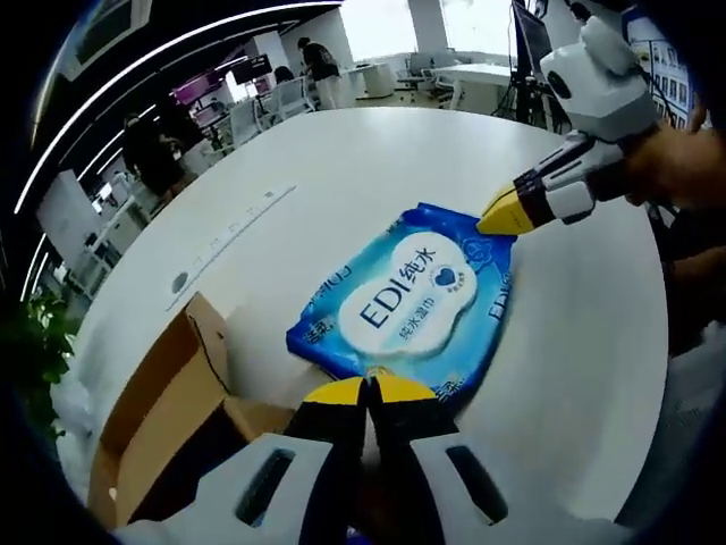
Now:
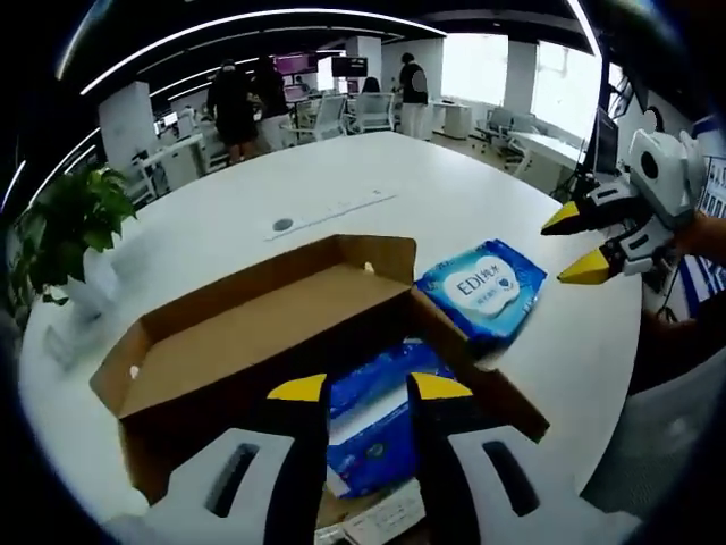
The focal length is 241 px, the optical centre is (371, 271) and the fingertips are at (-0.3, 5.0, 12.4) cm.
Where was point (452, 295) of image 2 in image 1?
[353, 337]
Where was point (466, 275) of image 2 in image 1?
[376, 286]
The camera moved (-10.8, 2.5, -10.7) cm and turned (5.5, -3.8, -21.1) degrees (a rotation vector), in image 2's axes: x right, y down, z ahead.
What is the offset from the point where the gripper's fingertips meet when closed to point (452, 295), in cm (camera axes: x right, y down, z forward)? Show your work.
In image 1: (353, 337)
Lens distortion: small
Without the rotation = (353, 337) rotated by (-5.5, 3.8, 21.1) degrees = (341, 353)
Parallax in x = 341 - 452 = -111 px
Pixels from centre = 341 - 371 = -30 px
Depth = (focal length × move right - pixels from centre × move ahead) / parallax = (241 × (-10.8) - (-30) × (-10.7)) / (-111) = (-2602.8 - 321) / (-111) = -2923.8 / (-111) = 26.3 cm
Right of the camera ≈ 9.1 cm
Down from the camera ≈ 2.8 cm
From the fingertips = (right, down, depth) - fingertips = (9.1, 2.8, 26.3) - (-0.3, 5.0, 12.4) = (9.4, -2.2, 13.9) cm
Would closing now pinch that exact spot? no
